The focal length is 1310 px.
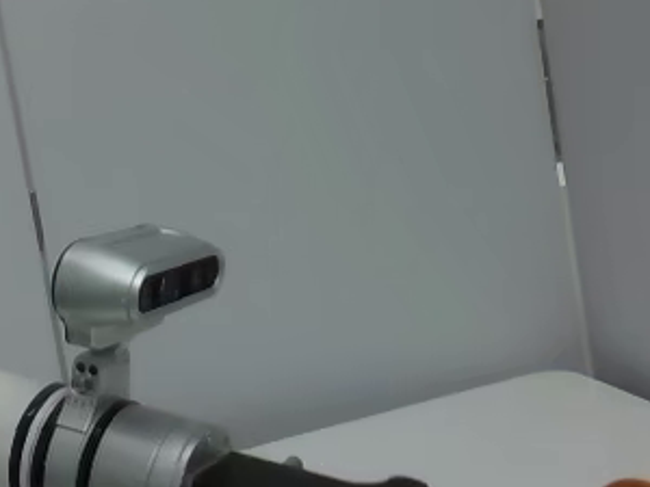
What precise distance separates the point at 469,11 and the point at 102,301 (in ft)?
1.778

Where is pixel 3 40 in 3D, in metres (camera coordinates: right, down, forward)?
(-0.224, -0.142, 0.900)

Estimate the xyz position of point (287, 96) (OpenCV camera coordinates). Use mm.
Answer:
(-29, -112, 988)

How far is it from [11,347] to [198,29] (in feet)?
0.874

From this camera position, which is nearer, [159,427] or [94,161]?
[159,427]

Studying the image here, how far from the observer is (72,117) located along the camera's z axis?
92.7cm

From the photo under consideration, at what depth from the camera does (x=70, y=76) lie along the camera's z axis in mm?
922

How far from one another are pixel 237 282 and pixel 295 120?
0.131 metres

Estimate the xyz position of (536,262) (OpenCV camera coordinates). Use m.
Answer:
(0.173, 0.016, 1.090)

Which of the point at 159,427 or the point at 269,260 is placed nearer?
the point at 159,427

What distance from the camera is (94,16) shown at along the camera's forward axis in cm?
92.3

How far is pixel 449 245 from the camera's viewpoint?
1.058m

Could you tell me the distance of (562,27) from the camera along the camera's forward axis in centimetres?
102.6

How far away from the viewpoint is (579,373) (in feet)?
3.628

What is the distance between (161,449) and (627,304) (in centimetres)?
54.1

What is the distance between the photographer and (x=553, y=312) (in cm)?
110.2

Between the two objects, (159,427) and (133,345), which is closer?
(159,427)

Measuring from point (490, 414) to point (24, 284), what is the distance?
35.6 cm

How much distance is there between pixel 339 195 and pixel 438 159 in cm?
9.0

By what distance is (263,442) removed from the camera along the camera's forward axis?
1.014 m

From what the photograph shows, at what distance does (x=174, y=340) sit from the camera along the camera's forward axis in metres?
0.979
